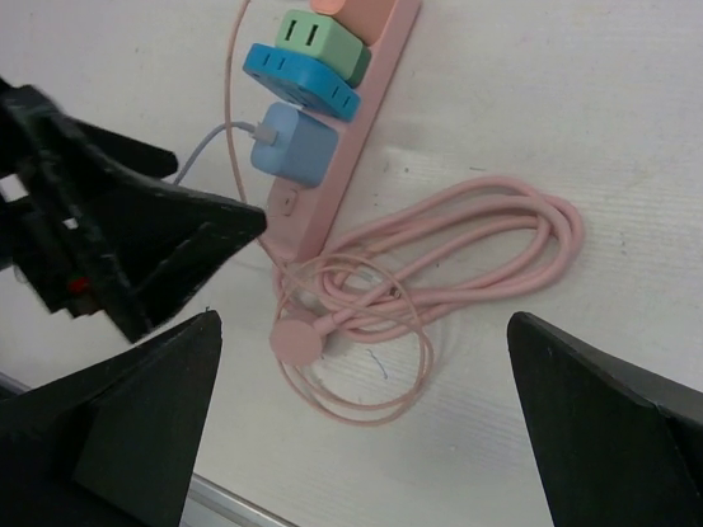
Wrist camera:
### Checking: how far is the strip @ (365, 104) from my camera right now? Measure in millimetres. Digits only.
327

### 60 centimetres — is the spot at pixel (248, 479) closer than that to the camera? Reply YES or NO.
YES

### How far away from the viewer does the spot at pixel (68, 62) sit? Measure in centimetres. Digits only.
51.5

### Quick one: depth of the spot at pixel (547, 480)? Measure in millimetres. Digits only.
117

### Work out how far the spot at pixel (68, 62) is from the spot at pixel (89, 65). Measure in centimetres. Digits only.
3.6

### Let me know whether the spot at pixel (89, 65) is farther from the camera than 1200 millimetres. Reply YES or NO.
NO

